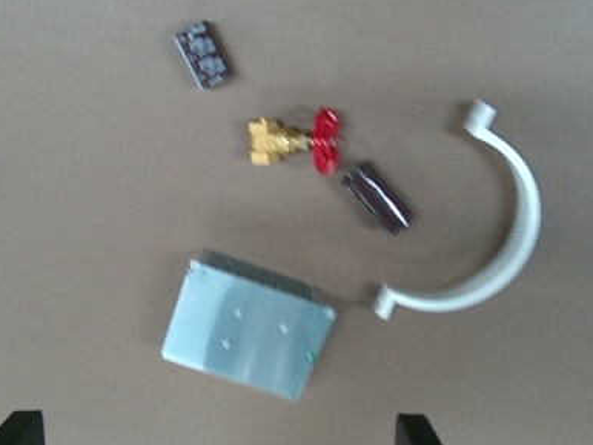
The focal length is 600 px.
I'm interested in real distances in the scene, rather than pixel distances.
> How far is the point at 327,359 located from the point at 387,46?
The distance of the point at 327,359 from the point at 387,46 is about 288 millimetres.
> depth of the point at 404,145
The range from the camera to the point at 404,145 is 505 millimetres.
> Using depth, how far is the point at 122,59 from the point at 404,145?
The real-world distance between the point at 122,59 and the point at 404,145 is approximately 245 millimetres.
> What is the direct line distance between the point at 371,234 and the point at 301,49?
Between the point at 371,234 and the point at 301,49, the distance is 169 millimetres.
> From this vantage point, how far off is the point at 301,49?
Relative to the camera, the point at 301,49 sits at a depth of 480 millimetres.
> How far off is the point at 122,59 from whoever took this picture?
The image puts the point at 122,59 at a depth of 480 millimetres.
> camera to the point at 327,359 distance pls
In camera coordinates, the point at 327,359 has a depth of 568 millimetres.
